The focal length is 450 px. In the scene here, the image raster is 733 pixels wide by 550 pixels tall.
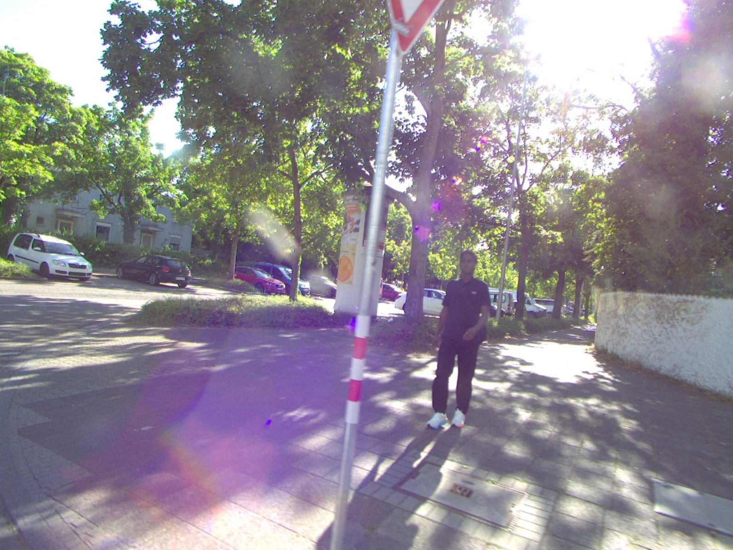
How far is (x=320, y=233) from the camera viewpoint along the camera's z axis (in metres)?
43.0

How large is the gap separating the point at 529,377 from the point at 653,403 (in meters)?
1.73

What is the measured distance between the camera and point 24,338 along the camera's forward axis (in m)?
7.01

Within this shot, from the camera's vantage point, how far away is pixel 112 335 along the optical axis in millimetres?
8005

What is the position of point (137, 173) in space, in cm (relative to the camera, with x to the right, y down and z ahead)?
(-1319, -564, 2638)

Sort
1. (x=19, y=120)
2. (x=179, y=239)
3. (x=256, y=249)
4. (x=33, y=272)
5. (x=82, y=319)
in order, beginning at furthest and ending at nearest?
(x=256, y=249) → (x=179, y=239) → (x=33, y=272) → (x=19, y=120) → (x=82, y=319)

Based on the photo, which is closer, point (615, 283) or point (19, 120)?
point (615, 283)

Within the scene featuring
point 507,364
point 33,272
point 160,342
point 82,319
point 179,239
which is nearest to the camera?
point 160,342

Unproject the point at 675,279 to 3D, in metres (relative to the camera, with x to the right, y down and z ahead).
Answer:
(6.87, 0.10, 9.95)

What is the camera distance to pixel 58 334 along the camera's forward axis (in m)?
7.54

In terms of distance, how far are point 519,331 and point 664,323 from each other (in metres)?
7.48

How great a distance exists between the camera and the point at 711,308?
25.1 ft

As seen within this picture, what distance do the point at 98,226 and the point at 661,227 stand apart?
1582 inches

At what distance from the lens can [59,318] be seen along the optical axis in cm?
902

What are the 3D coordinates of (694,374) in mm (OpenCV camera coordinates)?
(5768, 1677, 7812)

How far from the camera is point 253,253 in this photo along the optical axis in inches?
1901

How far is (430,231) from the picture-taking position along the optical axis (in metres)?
9.83

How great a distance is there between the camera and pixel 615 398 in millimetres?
6414

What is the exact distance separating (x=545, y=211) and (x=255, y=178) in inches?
516

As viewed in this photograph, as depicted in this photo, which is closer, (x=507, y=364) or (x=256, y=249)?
(x=507, y=364)

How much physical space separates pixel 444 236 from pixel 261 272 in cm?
1312

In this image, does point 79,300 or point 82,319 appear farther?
point 79,300

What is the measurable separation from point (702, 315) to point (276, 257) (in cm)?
3819
